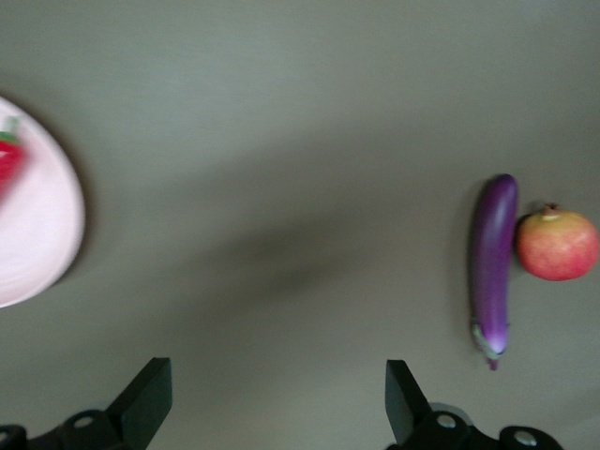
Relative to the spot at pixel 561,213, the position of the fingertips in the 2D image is lower.
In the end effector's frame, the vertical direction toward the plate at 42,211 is up.
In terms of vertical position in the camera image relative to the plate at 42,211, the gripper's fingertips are further down.
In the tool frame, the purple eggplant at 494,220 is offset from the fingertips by 212 mm right, 52 mm up and 222 mm forward.
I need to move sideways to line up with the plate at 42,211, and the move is 227 mm left.
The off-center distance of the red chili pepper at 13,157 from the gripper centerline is 230 mm left.
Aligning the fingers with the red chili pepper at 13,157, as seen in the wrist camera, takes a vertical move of 110 mm up.
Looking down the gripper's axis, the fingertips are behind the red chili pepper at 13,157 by 144 mm.
